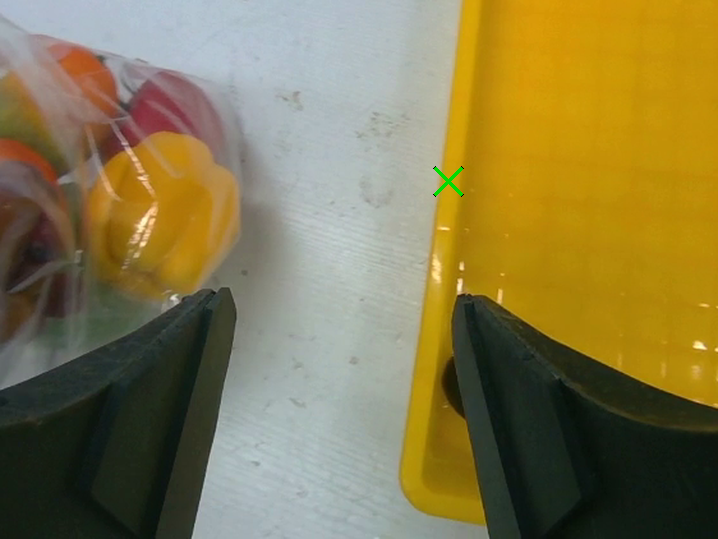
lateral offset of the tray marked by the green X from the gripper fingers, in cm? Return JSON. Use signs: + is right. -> {"right_cm": 5.8}
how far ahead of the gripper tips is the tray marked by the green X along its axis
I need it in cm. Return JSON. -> {"value_cm": 14.0}
